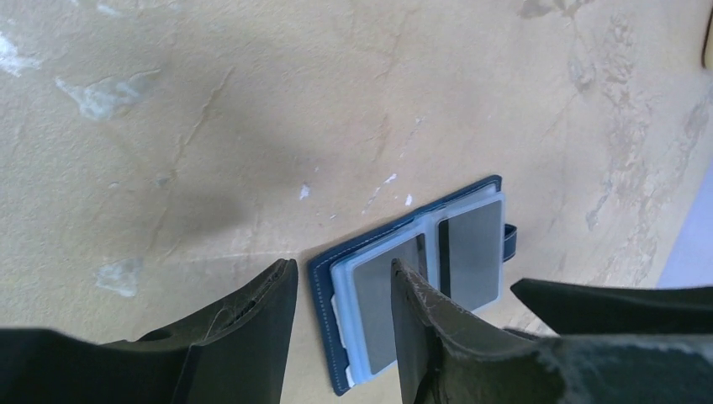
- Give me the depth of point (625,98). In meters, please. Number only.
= 0.344
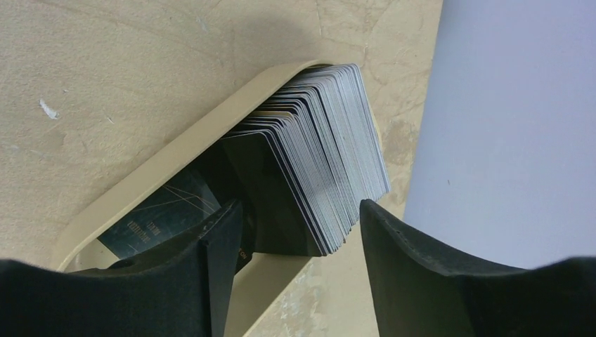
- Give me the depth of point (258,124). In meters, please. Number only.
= 0.139
